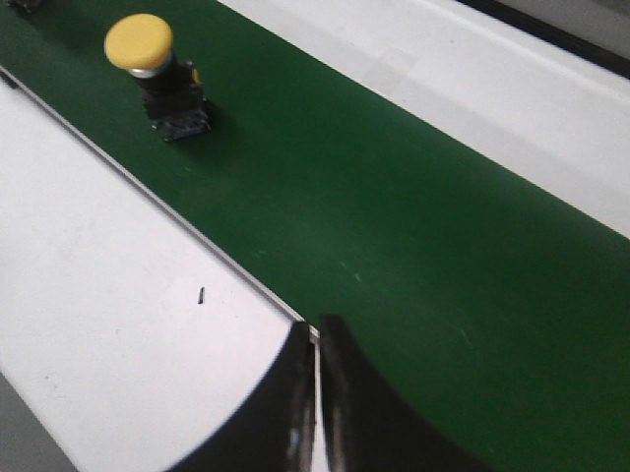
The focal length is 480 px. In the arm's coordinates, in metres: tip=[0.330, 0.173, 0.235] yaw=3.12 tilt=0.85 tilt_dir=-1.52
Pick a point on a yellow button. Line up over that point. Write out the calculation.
Yellow button: pixel (139, 43)
Where the gripper would land: (348, 423)
Error right in the image ≈ -0.101 m
Error up in the image ≈ 0.185 m
Image right, in the arm's axes = (cos(yaw), sin(yaw)) = (cos(3.12), sin(3.12)) = (-1.000, 0.022)
Image up, in the arm's axes = (-sin(yaw), cos(yaw)) = (-0.022, -1.000)
Move = error right · image right + error up · image up = -0.101 · (-1.000, 0.022) + 0.185 · (-0.022, -1.000) = (0.097, -0.187) m
Target = tip + move = (0.330, 0.173) + (0.097, -0.187) = (0.427, -0.014) m
Distance to move = √(0.097² + (-0.187)²) = 0.211 m
Lined up before moving (within 0.02 m)? 0.211 ≥ 0.02, so no
